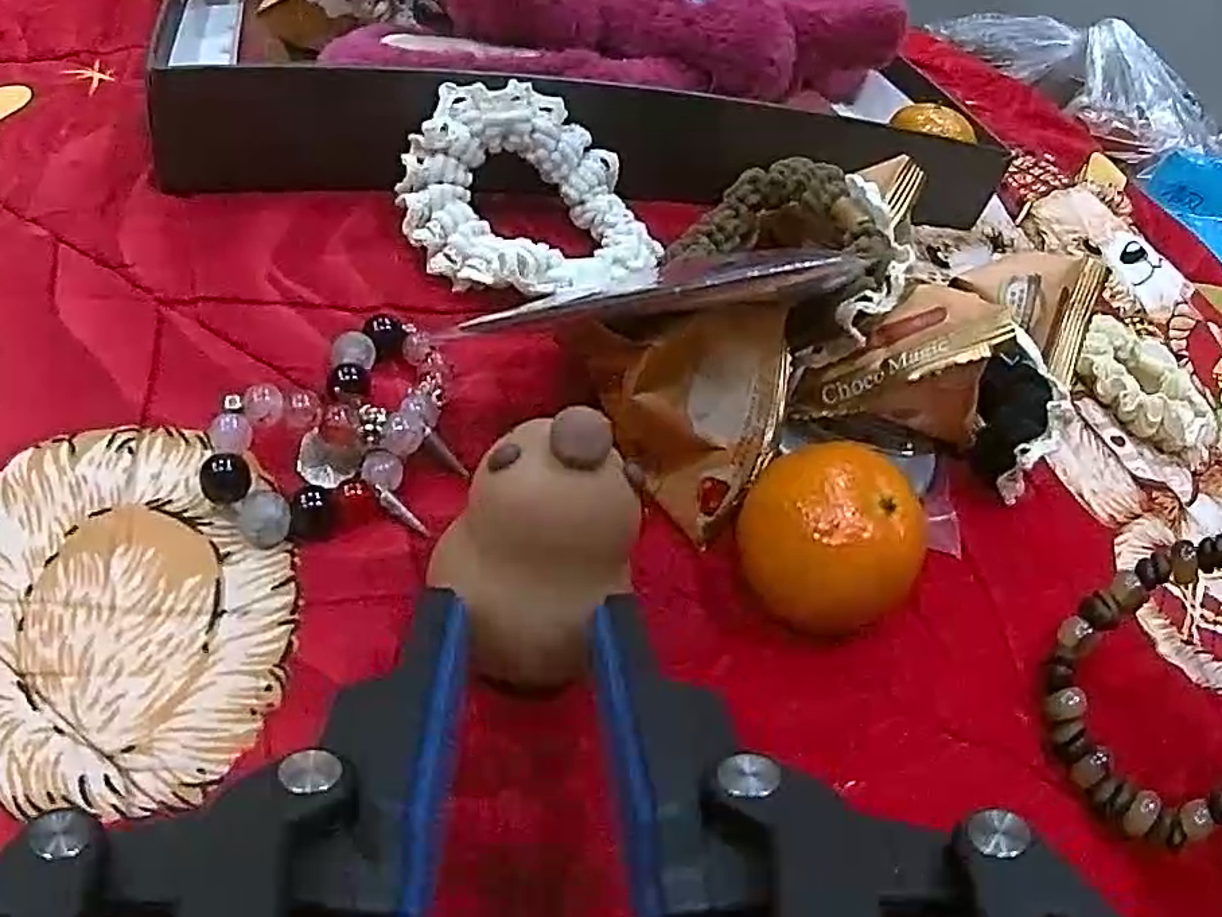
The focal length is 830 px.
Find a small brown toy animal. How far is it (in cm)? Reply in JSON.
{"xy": [545, 531], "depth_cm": 12.0}
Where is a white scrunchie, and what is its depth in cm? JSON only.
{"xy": [478, 117], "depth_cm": 20.9}
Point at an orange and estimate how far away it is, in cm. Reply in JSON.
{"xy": [829, 524], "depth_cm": 14.3}
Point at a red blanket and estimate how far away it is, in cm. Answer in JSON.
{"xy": [0, 251], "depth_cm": 18.3}
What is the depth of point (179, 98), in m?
0.19
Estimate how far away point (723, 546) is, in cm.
16.8
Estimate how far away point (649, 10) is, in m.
0.25
